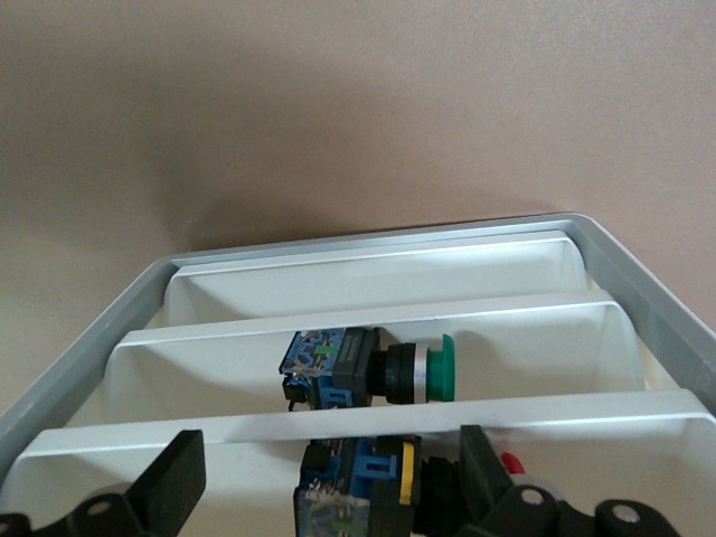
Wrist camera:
Which is at less depth: the green-capped switch @ (380,370) or the top drawer @ (135,434)? Answer in a sentence. -> The closer one is the top drawer.
How far from the camera would you say the surface at (408,53) is? A rough figure will do. Tell me briefly. -> Looks like 23 cm.
Please report the distance between the lens and the surface at (172,131). A rough figure will do. Answer in a sentence. -> Its depth is about 26 cm.
what is distance between the green-capped switch @ (380,370) and the top drawer @ (135,434)
A rough figure will do. Answer in a sentence. -> They're about 10 cm apart.
how far away is the surface at (338,478) from the camera in this shot
A rough figure will do. Tell me briefly. -> Approximately 15 cm.
Which has the lower depth value, the surface at (340,507) or the surface at (417,333)? Tell me briefly. -> The surface at (340,507), I think.
Is distance camera to the surface at (149,137) smaller than 16 cm? Return a boolean. -> False
